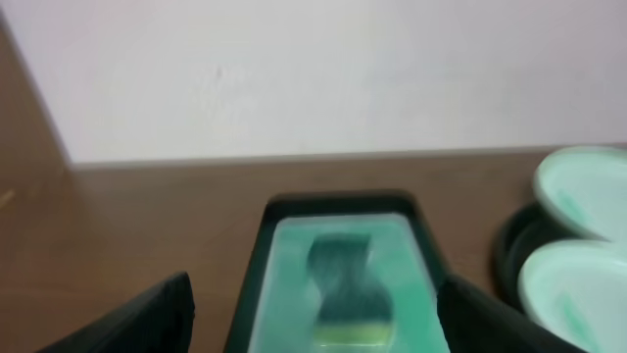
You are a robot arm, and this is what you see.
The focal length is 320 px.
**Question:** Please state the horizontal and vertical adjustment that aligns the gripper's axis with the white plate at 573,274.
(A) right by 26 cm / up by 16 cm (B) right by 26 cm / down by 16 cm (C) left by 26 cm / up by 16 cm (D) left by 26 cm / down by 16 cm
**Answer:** (B) right by 26 cm / down by 16 cm

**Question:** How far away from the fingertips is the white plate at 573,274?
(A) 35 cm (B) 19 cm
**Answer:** (A) 35 cm

